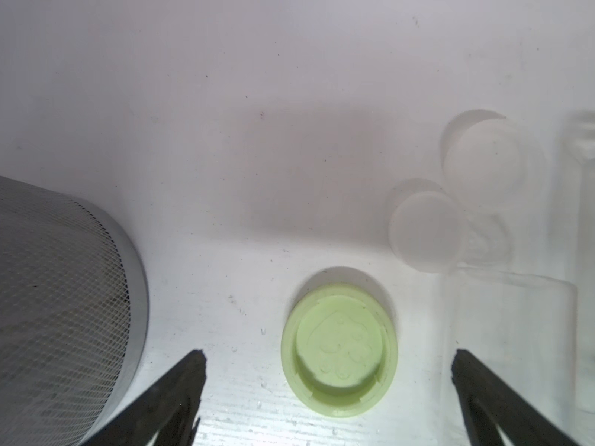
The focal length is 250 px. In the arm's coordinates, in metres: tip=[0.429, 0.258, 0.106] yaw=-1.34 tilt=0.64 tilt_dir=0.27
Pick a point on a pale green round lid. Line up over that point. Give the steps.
Pale green round lid: pixel (339, 344)
Going straight down, the gripper lands at: (331, 318)
Error right in the picture ~ 0.006 m
Error up in the picture ~ -0.017 m
Picture right, in the arm's axes = (cos(yaw), sin(yaw)) = (cos(-1.34), sin(-1.34)) = (0.229, -0.973)
Picture up, in the arm's axes = (-sin(yaw), cos(yaw)) = (0.973, 0.229)
Move = error right * picture right + error up * picture up = 0.006 * (0.229, -0.973) + (-0.017) * (0.973, 0.229) = (-0.015, -0.010) m
Target = tip + move = (0.429, 0.258) + (-0.015, -0.010) = (0.414, 0.248) m
Distance to move = sqrt((-0.015)**2 + (-0.010)**2) = 0.018 m
Lined up before moving (within 0.02 m)? 0.018 < 0.02, so yes
